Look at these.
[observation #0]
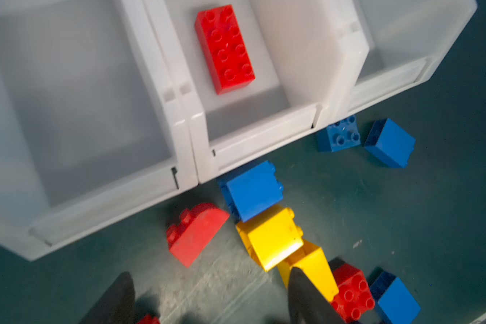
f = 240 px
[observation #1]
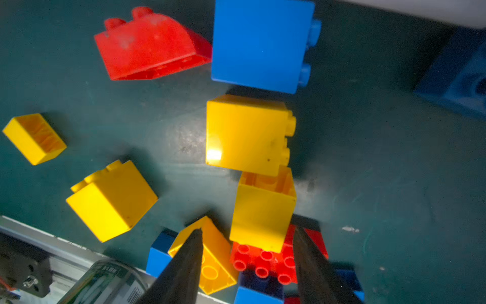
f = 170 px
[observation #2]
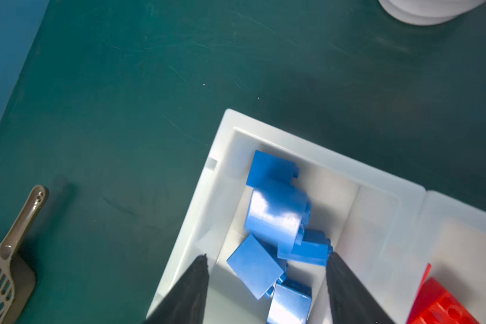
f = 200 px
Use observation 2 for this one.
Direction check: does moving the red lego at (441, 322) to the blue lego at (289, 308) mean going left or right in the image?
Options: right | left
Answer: left
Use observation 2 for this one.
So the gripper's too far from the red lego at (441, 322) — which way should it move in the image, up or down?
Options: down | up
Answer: down
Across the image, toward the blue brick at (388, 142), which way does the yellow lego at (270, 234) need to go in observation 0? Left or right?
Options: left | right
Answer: right
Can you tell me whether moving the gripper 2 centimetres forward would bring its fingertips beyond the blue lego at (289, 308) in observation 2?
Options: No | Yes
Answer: No
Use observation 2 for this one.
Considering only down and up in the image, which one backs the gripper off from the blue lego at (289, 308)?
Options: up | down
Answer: up
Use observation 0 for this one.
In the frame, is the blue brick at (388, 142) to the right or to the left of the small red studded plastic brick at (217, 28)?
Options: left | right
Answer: right
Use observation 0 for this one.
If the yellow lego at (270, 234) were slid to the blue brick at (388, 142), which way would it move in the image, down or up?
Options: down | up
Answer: up
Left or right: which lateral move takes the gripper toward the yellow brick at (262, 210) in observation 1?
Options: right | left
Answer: right
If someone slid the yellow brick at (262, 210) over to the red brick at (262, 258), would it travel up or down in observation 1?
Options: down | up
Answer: down
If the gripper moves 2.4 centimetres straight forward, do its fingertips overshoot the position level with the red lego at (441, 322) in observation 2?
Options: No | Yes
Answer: Yes
